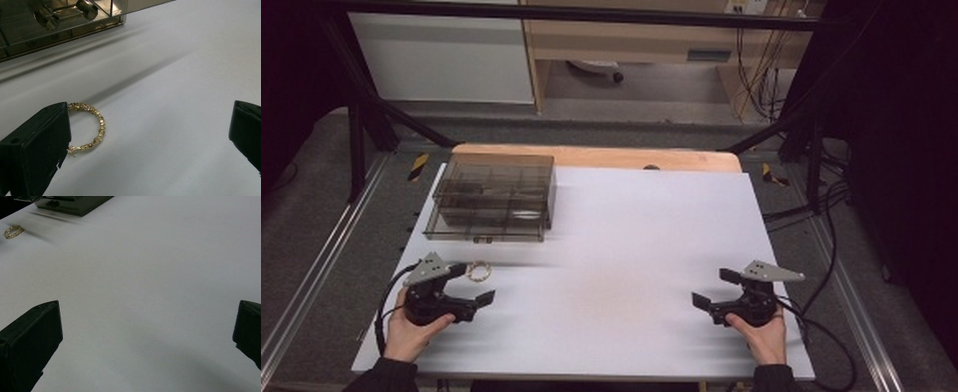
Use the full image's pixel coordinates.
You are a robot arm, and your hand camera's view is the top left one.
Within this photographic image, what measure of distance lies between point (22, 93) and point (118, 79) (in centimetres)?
9.2

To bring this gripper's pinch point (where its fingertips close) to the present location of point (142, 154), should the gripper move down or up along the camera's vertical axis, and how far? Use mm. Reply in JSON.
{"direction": "down", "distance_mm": 37}

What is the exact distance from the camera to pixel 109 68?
0.198 m

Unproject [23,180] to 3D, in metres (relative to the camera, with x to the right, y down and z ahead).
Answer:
(-0.035, 0.026, 0.057)

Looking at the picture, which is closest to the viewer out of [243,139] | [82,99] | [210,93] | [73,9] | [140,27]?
[243,139]

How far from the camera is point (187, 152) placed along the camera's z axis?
145mm

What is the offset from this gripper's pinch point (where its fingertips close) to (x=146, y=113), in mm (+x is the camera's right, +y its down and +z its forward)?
(5, 7, 51)

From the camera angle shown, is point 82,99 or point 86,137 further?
point 82,99

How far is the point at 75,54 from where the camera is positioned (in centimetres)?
20.5

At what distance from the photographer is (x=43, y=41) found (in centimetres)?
19.8

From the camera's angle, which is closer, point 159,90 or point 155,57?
point 159,90

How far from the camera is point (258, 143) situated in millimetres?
74

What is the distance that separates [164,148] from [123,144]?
3.4cm

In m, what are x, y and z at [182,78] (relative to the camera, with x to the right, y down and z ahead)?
(0.059, -0.023, 0.201)

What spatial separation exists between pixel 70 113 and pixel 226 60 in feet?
0.669

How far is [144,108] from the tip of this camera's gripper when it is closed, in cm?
5.5

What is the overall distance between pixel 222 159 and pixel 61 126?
130 millimetres

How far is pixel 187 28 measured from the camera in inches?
10.73

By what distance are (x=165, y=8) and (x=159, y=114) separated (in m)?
0.223

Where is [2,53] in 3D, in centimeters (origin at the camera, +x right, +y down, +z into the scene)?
(-12.8, -4.5, 17.7)

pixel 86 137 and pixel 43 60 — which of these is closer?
pixel 86 137

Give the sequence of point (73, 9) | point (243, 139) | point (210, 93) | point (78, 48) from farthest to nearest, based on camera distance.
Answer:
point (78, 48)
point (210, 93)
point (73, 9)
point (243, 139)

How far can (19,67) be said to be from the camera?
0.184m

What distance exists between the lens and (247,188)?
132 mm

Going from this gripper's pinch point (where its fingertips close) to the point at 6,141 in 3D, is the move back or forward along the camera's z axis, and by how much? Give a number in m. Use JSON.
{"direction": "back", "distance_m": 0.057}

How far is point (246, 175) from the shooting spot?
0.138m

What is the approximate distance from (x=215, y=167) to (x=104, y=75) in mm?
134
